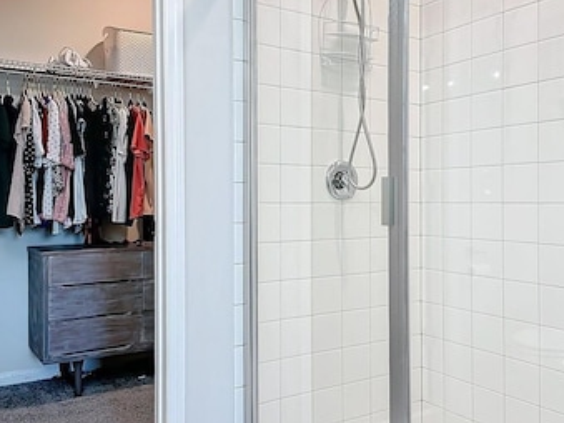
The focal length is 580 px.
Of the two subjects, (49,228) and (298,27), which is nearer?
(298,27)

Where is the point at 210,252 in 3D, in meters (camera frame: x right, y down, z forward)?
(-0.27, 0.15, 2.21)

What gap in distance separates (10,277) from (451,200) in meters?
2.51

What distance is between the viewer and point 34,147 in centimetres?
320

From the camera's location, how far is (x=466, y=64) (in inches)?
98.0

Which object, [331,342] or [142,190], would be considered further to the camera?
[142,190]

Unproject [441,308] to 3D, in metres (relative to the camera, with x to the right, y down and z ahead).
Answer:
(0.73, 0.44, 2.64)

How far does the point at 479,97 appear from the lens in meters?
2.44

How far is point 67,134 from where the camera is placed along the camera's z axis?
10.7 feet

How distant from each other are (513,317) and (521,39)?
1.10 metres

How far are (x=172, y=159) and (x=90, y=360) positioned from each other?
206cm

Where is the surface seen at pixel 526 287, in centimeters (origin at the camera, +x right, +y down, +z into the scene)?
(97, 30, 229)

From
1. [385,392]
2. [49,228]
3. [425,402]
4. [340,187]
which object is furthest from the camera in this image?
[49,228]

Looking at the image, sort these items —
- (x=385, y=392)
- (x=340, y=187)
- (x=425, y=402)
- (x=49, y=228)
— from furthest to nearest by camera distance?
1. (x=49, y=228)
2. (x=425, y=402)
3. (x=340, y=187)
4. (x=385, y=392)

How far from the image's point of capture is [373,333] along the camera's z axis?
189 cm

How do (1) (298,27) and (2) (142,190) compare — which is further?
(2) (142,190)

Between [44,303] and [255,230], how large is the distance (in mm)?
1538

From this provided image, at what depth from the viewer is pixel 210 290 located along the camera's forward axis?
221 centimetres

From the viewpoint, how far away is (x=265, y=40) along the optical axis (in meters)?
2.23

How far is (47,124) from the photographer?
3230mm

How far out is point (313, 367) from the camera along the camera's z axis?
7.29 feet

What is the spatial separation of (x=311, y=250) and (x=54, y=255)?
1.62 m

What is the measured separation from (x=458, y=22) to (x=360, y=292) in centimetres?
132
